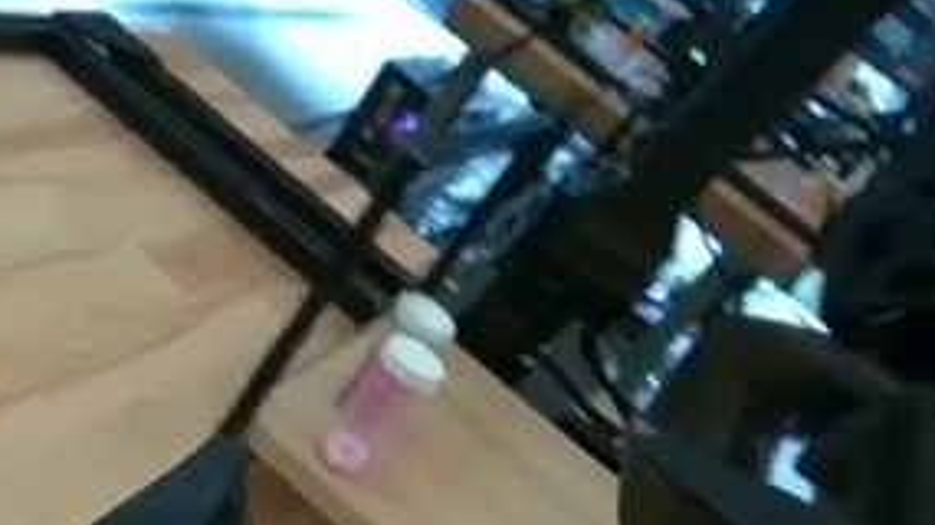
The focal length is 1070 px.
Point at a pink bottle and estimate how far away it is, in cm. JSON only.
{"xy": [398, 382], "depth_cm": 42.8}
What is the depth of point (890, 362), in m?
0.286
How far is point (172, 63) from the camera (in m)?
0.813
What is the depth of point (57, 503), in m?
0.414
